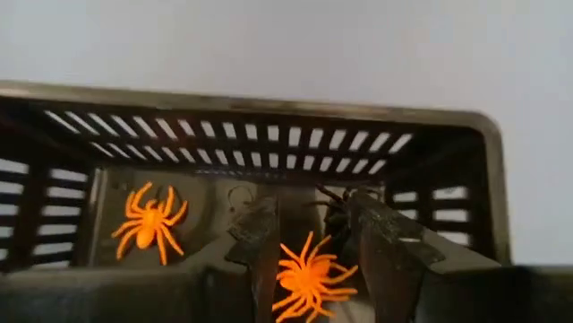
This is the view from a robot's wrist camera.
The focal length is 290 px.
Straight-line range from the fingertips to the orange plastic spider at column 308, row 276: 2.7 cm.
